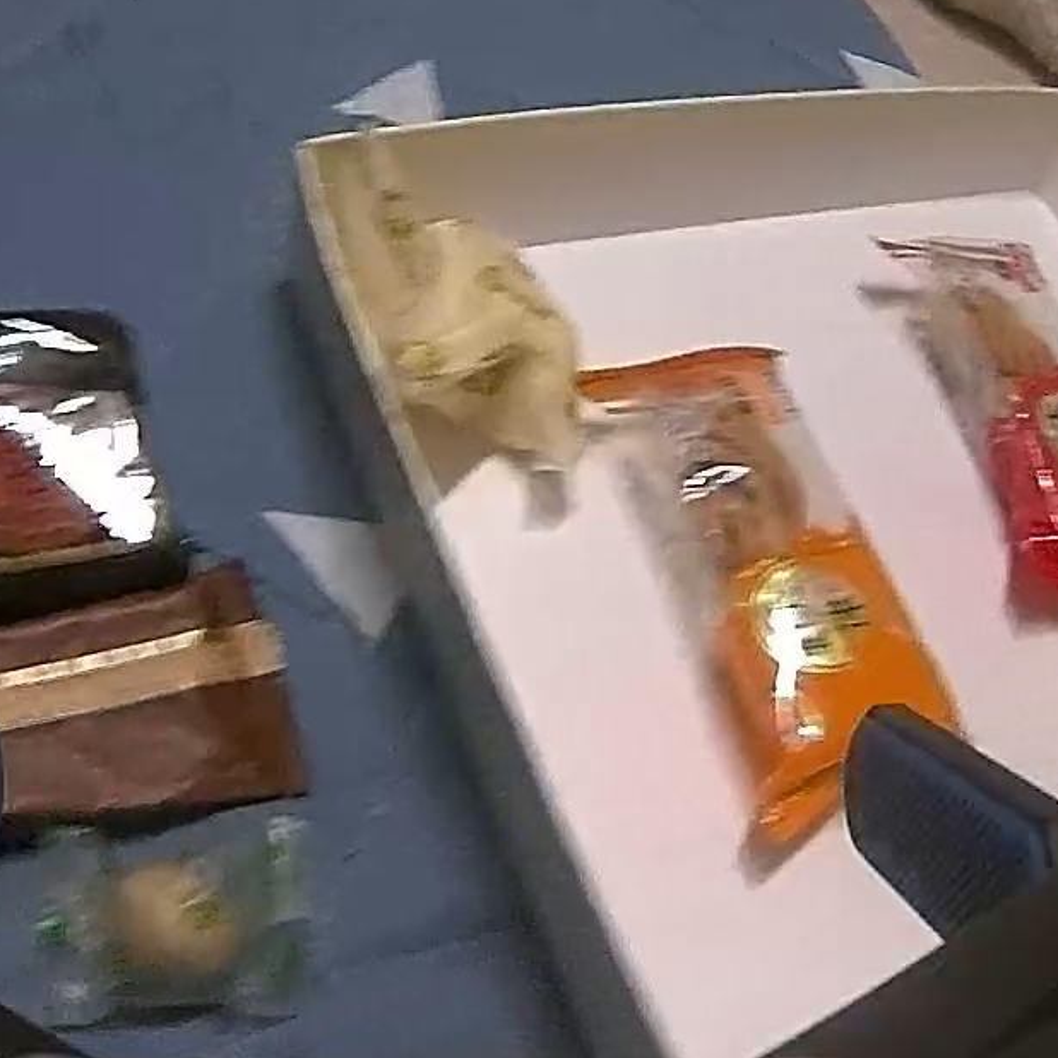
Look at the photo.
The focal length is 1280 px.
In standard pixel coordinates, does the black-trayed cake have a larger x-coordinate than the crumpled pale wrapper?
no

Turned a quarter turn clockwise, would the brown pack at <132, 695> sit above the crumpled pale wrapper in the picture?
yes

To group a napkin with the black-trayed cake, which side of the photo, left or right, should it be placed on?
left

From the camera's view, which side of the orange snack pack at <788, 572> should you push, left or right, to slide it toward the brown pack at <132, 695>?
right

